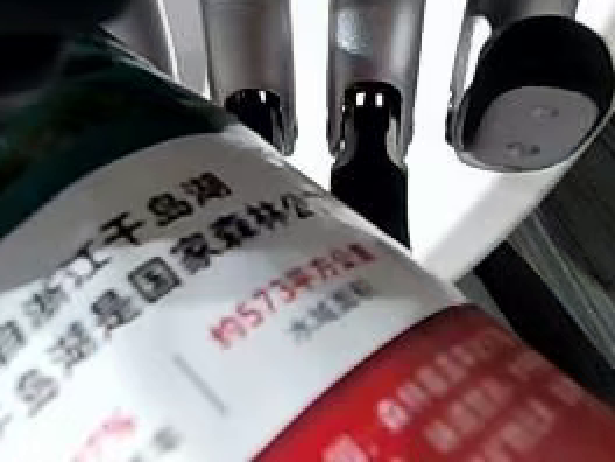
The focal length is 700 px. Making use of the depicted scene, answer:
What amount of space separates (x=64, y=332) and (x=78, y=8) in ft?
0.09

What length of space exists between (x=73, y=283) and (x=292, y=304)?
20mm

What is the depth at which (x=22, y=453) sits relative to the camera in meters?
0.06

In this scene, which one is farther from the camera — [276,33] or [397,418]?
[276,33]

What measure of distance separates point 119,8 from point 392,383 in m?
0.04

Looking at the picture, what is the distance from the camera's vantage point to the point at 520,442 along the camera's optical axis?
5.8 cm

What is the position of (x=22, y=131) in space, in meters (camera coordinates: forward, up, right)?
(0.073, 0.010, -0.030)

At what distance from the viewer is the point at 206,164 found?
0.07 metres

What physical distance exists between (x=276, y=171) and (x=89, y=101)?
22mm

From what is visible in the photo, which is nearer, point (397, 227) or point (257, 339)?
point (257, 339)

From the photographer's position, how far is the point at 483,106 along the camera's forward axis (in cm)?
11.1

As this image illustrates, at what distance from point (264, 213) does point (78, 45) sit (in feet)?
0.11

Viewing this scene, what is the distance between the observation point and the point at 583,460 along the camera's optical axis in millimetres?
58

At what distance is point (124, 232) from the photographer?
0.221 ft

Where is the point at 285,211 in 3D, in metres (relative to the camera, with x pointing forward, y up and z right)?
(0.071, 0.002, -0.002)

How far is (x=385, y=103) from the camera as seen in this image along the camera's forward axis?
5.23 inches

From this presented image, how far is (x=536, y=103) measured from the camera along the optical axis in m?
0.11

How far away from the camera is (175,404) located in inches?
2.30

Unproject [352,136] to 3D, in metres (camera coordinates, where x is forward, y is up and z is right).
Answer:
(0.135, 0.018, 0.009)
